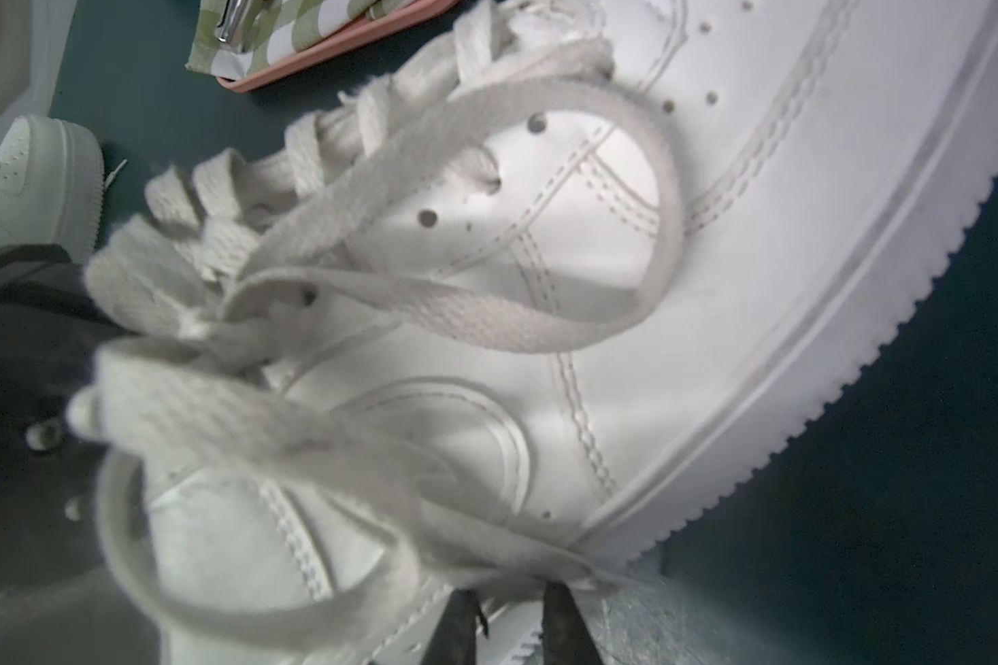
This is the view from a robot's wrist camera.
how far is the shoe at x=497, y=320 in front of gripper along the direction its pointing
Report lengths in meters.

About 0.016 metres

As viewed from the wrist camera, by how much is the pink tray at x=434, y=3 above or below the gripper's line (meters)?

Up 0.131 metres

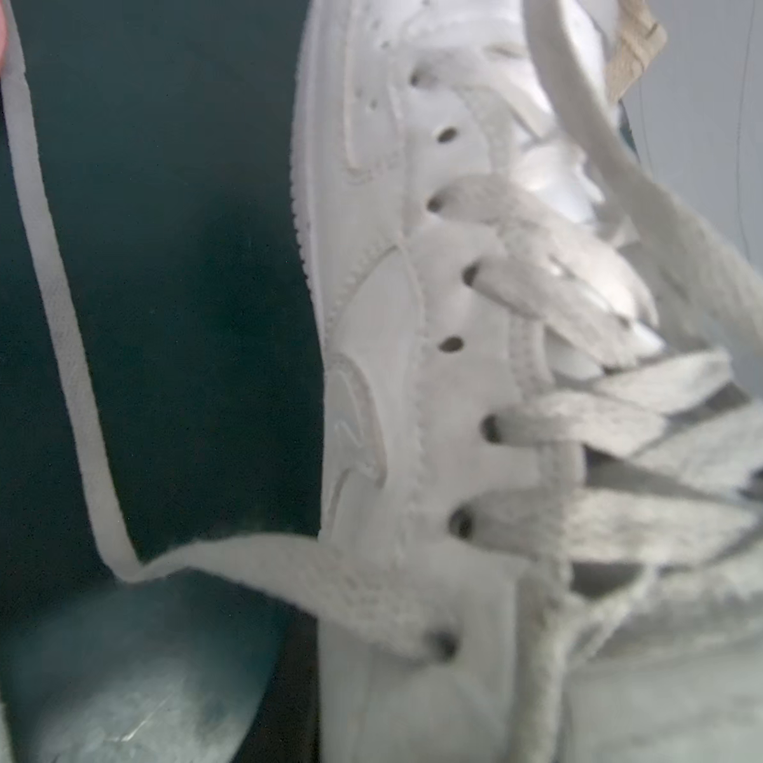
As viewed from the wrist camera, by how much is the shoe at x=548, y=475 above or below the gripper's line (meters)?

Up 0.049 metres

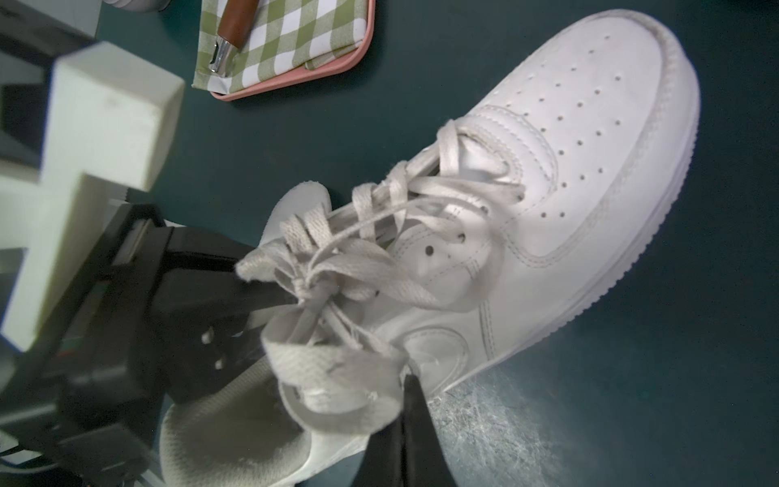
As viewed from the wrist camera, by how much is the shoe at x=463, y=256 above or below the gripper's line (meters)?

Up 0.026 metres

